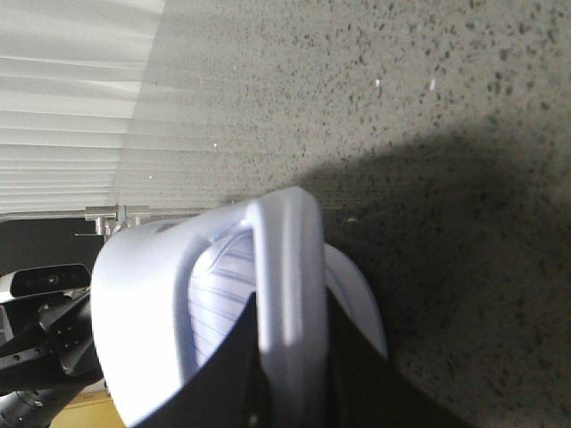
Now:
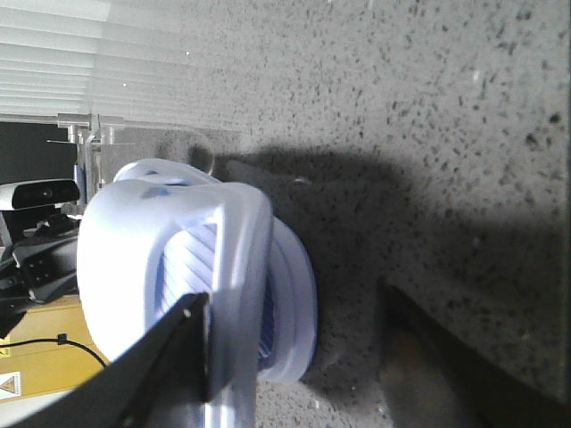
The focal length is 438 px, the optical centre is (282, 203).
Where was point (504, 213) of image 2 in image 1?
out of view
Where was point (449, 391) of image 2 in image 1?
on the gripper
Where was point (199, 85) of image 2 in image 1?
[231, 173]
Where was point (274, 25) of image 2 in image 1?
[314, 109]
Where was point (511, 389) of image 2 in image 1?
on the gripper
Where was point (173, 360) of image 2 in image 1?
on the gripper
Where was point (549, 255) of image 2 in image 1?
out of view
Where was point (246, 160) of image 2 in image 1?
hidden
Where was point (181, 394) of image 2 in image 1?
on the gripper
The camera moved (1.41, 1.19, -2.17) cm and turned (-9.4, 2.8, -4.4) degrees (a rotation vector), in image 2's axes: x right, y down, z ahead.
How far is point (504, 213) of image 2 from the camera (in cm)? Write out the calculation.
Same point in image 1: out of view, so can't triangulate
Depth ≈ 11.1 cm
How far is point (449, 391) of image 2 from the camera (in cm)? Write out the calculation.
Same point in image 1: it moves with the camera, so can't triangulate
Depth ≈ 7.0 cm
